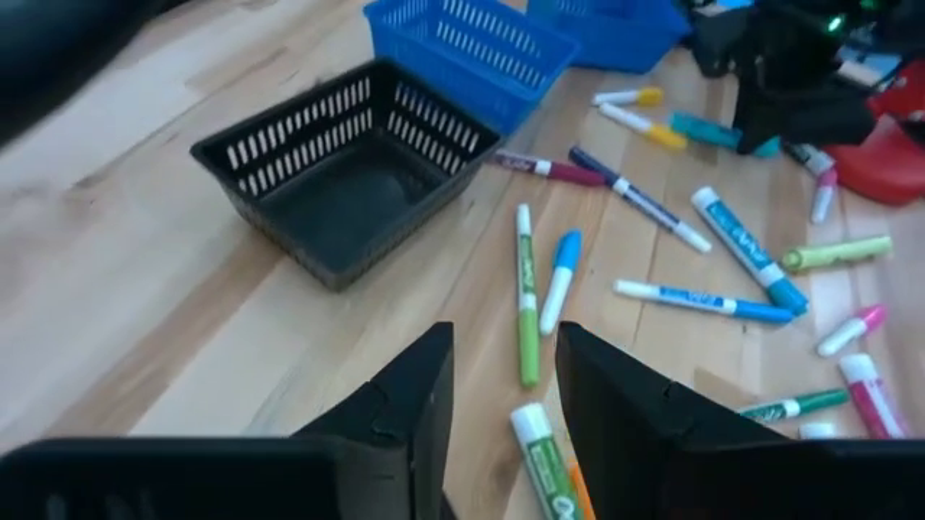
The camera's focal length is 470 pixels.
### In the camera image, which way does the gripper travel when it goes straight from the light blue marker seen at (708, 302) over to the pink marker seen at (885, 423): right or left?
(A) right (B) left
(A) right

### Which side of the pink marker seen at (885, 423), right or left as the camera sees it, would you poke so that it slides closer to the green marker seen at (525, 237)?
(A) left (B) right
(B) right

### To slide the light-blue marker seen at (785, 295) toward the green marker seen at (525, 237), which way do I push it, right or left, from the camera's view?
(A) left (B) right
(A) left

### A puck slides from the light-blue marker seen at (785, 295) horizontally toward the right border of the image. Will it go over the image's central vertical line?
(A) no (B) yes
(A) no

